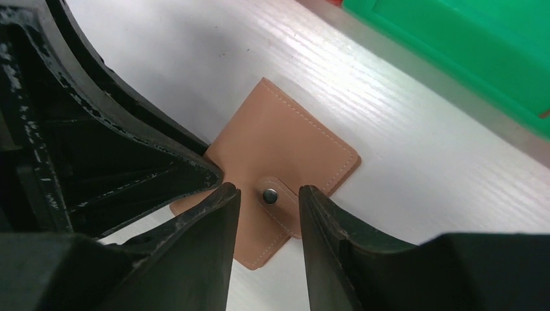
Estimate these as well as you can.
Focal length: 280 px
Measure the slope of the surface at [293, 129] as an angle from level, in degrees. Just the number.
1

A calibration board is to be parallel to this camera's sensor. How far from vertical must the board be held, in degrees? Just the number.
75

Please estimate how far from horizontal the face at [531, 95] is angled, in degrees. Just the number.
48

